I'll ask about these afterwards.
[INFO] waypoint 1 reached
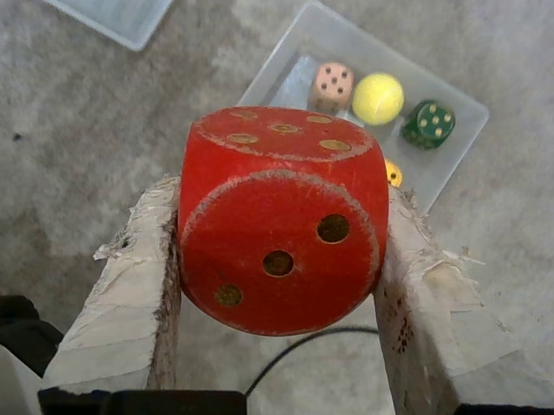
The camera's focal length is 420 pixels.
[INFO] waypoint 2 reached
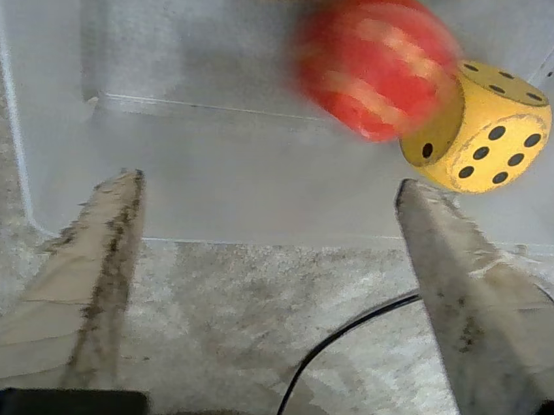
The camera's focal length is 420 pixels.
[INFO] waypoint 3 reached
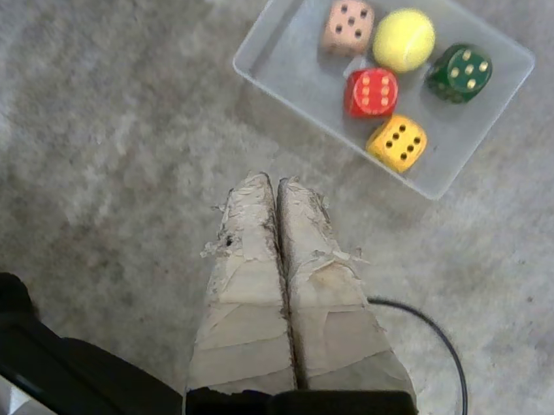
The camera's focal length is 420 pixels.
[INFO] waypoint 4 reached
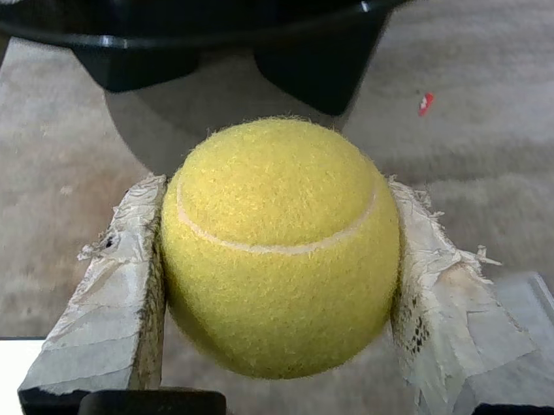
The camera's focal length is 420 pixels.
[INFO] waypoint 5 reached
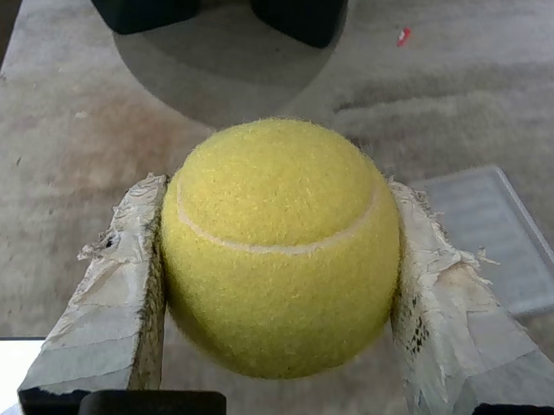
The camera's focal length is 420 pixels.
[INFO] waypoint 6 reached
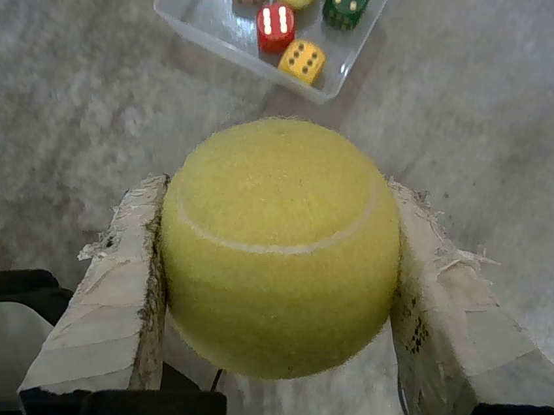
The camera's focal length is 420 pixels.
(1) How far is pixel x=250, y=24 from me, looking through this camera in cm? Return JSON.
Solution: {"result_cm": 59.9}
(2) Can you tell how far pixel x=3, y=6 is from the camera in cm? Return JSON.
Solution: {"result_cm": 59.1}
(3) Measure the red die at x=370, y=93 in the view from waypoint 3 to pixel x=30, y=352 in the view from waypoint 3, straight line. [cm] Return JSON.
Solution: {"result_cm": 40.9}
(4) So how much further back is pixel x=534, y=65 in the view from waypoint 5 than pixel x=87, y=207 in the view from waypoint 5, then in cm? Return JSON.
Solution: {"result_cm": 16.6}
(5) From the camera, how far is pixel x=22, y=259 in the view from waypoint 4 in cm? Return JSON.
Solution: {"result_cm": 74.5}
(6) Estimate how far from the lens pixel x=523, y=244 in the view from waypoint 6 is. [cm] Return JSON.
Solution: {"result_cm": 61.4}
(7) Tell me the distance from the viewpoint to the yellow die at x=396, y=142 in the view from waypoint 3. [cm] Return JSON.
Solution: {"result_cm": 46.9}
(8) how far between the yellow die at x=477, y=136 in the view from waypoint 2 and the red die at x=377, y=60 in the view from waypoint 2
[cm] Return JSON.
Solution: {"result_cm": 6.5}
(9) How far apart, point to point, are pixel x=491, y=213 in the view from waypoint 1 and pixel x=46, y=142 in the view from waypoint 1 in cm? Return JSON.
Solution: {"result_cm": 62.3}
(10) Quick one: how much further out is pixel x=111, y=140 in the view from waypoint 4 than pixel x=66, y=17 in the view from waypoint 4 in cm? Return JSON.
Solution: {"result_cm": 45.3}
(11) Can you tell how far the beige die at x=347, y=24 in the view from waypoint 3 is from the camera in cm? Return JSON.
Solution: {"result_cm": 45.6}
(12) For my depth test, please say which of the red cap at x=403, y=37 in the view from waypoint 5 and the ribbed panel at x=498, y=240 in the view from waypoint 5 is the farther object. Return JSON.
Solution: {"result": "red cap"}
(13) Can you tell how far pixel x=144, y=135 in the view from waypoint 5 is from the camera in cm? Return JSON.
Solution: {"result_cm": 88.1}
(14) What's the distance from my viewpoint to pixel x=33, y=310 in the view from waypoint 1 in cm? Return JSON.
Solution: {"result_cm": 52.9}
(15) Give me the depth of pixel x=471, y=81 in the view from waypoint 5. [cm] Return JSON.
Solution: {"result_cm": 94.0}
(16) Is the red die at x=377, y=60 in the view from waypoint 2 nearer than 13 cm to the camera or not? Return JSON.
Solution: {"result": false}
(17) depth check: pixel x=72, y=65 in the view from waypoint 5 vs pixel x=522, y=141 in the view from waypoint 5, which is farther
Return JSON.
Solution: {"result": "pixel x=72, y=65 in the view from waypoint 5"}
